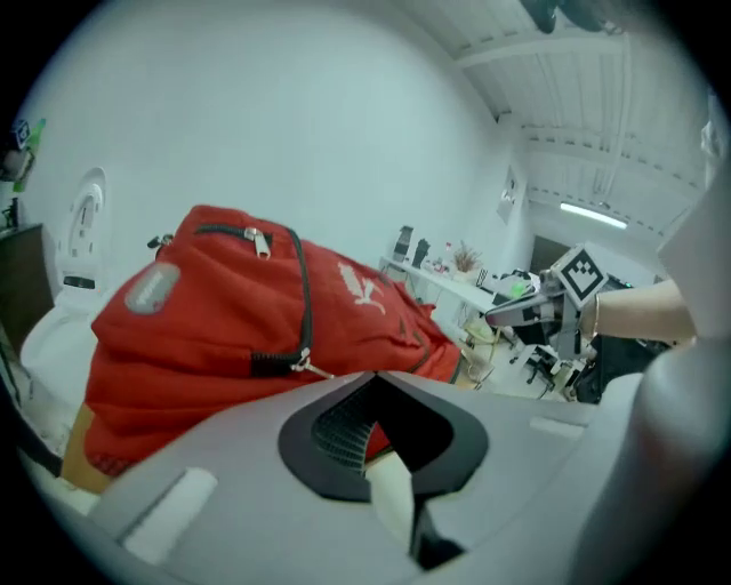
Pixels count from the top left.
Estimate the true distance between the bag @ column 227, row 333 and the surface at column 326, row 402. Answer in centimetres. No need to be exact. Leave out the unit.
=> 7
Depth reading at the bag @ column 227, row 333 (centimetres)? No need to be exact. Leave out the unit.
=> 9
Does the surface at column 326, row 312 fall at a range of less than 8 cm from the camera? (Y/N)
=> N
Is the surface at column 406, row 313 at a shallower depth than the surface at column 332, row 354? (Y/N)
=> N
